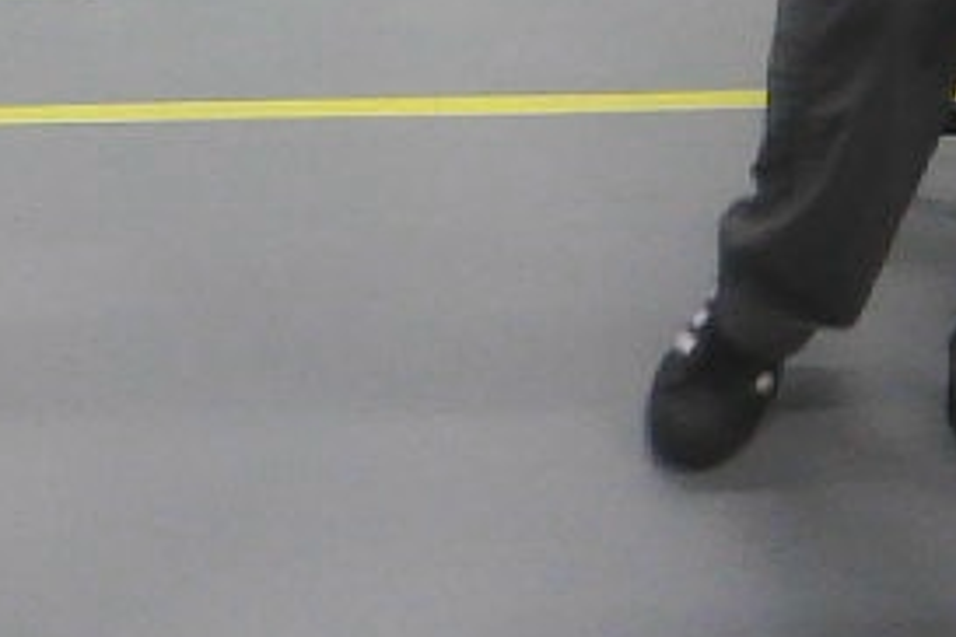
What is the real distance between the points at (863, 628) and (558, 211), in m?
0.680
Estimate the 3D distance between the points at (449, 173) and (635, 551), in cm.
75.8
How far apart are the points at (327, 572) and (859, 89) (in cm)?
59.2
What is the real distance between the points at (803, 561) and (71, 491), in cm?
64.1
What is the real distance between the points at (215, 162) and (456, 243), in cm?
36.8
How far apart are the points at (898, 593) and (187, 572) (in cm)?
59.0
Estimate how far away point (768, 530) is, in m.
1.492
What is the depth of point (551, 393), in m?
1.681
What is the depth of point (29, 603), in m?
1.425
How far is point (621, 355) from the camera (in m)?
1.752
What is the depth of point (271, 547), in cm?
149.4
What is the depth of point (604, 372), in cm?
173.9
